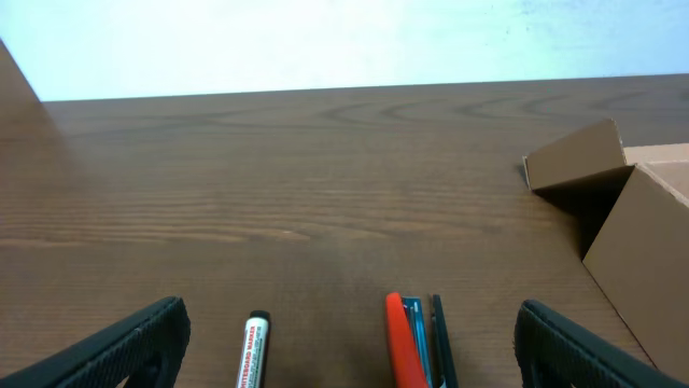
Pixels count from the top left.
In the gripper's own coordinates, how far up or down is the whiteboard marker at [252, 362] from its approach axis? You'd move 12.5 cm down.
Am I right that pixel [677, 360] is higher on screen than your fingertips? No.
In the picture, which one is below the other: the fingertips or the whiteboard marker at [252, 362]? The whiteboard marker at [252, 362] appears below the fingertips in the picture.
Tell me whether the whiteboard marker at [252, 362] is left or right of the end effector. Easy: left.
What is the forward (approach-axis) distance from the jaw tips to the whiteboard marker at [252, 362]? Estimated 8.4 cm.
